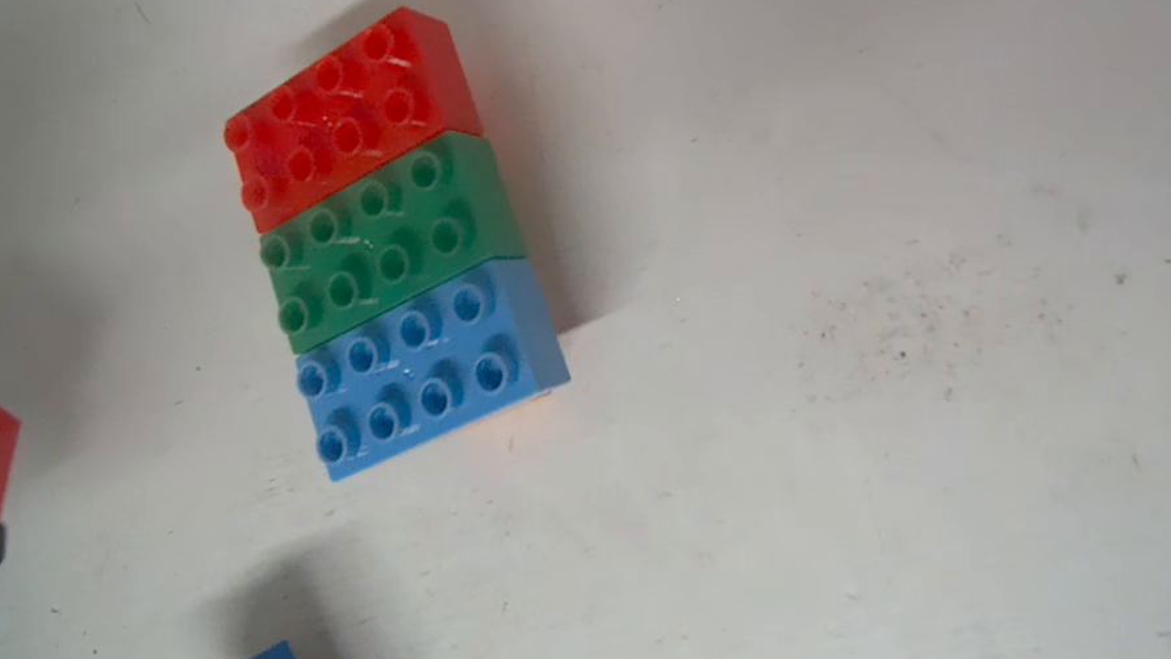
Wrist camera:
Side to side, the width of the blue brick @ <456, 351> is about 3.1 cm.
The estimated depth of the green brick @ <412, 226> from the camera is 21.8 cm.
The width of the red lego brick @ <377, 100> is 3.0 cm.
